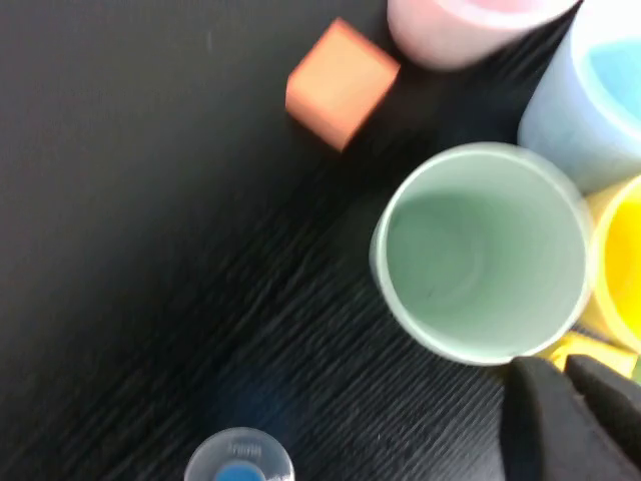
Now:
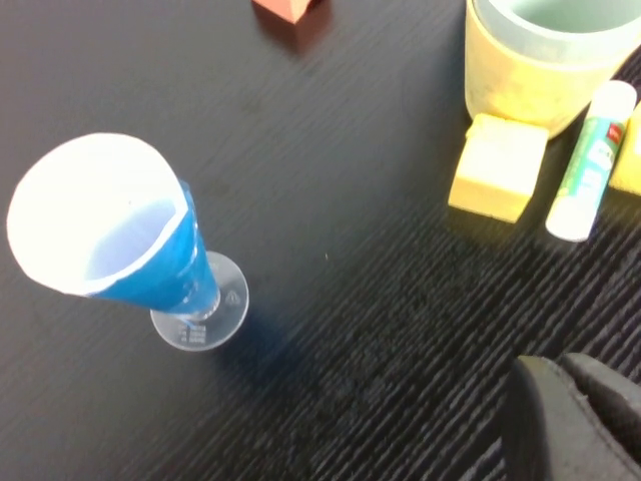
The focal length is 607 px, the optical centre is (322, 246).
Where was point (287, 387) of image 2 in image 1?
out of view
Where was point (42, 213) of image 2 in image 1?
out of view
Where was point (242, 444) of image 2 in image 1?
out of view
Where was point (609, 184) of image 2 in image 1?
out of view
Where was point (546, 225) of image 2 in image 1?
hidden
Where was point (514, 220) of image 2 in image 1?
hidden
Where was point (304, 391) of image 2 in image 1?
out of view
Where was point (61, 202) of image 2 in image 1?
out of view
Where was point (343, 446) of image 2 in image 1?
out of view
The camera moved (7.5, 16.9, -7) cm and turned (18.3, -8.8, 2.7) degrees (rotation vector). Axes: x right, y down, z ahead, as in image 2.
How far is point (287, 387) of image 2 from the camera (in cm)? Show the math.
Same point in image 1: out of view, so can't triangulate
Depth: about 30.3 cm
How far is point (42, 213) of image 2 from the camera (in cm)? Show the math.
Same point in image 1: out of view, so can't triangulate
Depth: about 20.9 cm
